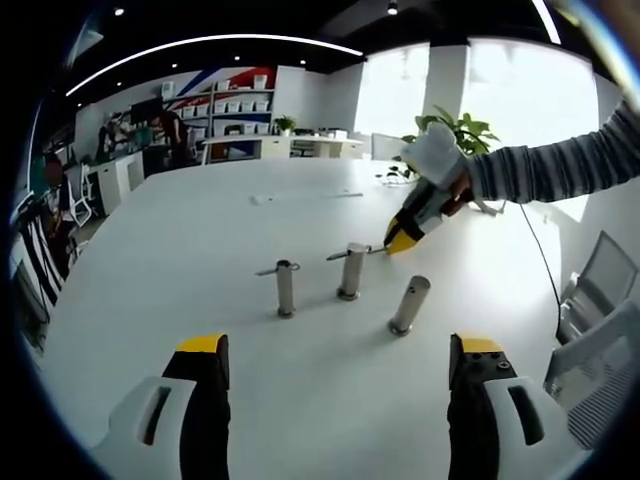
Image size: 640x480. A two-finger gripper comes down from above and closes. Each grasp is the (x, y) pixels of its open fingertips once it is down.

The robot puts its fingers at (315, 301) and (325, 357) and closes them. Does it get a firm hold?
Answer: No

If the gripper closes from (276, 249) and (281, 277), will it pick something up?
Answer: No

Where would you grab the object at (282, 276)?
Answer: [[238, 287], [320, 292]]

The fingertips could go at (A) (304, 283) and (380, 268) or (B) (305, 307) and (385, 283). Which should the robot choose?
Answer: A

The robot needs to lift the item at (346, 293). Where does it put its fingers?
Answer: [[333, 261], [365, 285]]

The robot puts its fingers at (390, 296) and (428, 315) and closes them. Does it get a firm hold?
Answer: Yes

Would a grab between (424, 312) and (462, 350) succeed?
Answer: No

